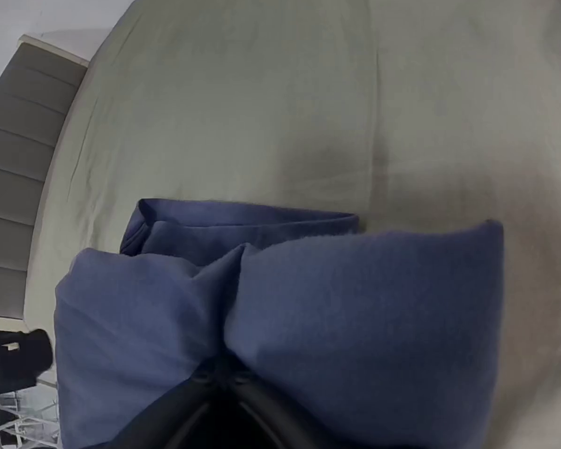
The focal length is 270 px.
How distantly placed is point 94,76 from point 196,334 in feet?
2.632

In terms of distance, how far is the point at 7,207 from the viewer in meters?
0.555

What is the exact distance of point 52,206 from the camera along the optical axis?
433 mm

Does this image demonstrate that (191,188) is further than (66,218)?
No

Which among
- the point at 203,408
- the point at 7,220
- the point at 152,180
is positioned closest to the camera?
the point at 203,408

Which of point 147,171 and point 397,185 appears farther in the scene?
point 147,171

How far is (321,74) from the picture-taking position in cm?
12.3

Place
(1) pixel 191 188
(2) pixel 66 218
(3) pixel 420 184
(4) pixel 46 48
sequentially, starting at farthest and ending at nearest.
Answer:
(4) pixel 46 48, (2) pixel 66 218, (1) pixel 191 188, (3) pixel 420 184

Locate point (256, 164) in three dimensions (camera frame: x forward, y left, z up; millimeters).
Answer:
(130, 11, 30)

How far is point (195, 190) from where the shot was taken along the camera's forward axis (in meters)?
0.151

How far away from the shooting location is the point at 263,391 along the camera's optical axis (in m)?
0.074

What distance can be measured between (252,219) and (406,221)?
0.066 m

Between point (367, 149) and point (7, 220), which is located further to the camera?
point (7, 220)

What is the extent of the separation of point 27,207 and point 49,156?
217 mm

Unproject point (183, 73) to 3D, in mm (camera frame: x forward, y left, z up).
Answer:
(203, 79, 136)

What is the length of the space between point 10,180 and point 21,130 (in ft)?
0.680

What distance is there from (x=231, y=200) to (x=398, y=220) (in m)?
0.081

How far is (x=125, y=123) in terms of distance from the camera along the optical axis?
25.2cm

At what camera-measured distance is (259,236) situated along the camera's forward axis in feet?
0.386

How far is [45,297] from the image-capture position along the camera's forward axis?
33.3cm

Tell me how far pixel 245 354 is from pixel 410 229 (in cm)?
7.1

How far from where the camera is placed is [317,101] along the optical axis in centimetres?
12.0

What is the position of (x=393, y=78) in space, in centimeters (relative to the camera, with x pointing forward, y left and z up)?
(10.2, -5.2, 6.3)
